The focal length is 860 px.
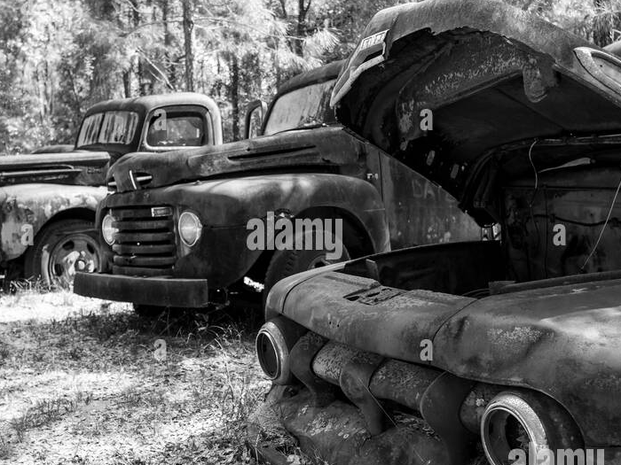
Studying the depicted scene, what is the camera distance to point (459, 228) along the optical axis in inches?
264

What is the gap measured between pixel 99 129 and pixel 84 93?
34.1 ft

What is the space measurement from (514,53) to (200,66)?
14.8 metres

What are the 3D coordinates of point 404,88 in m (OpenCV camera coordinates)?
(0.35, -0.53, 3.21)

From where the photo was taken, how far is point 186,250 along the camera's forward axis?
606cm

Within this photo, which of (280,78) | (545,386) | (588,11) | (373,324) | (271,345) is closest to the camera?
(545,386)

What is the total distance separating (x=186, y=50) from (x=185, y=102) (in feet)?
11.6

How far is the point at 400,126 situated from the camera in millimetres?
3440

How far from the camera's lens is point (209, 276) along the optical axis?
6.00 m

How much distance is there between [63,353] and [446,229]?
2993 mm

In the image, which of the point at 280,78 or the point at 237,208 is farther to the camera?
the point at 280,78

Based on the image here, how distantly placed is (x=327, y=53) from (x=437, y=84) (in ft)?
45.3

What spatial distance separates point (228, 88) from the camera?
22013 millimetres

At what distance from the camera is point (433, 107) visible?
327 cm

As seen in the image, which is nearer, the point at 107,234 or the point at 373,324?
the point at 373,324

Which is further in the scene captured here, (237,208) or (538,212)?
(237,208)

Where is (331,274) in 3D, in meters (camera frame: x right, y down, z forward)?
(0.08, 0.17, 3.49)

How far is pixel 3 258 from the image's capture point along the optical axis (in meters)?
8.44

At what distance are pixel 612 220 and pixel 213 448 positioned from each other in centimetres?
200

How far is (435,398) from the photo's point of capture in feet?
8.10

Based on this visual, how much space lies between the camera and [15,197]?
8.50m

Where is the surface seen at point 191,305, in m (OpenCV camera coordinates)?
(-0.82, 0.50, 5.89)

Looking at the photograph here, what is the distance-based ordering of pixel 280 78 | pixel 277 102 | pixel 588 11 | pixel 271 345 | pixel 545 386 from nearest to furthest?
pixel 545 386 < pixel 271 345 < pixel 277 102 < pixel 588 11 < pixel 280 78
